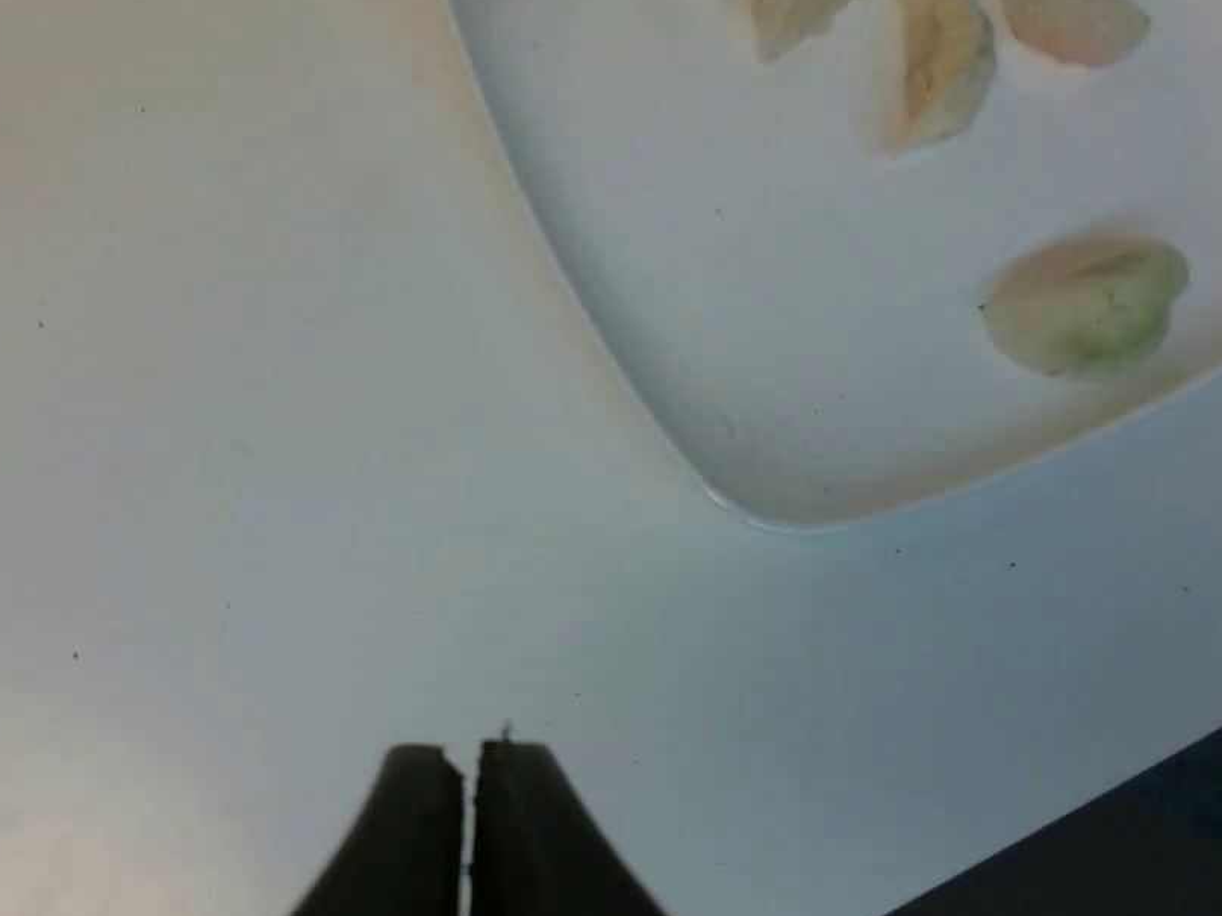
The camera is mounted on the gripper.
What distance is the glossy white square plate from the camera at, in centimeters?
40.3 centimetres
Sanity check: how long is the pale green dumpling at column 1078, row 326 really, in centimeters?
5.3 centimetres
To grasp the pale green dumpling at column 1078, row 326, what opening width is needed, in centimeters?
3.2 centimetres
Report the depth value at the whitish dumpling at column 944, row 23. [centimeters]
40.7 centimetres
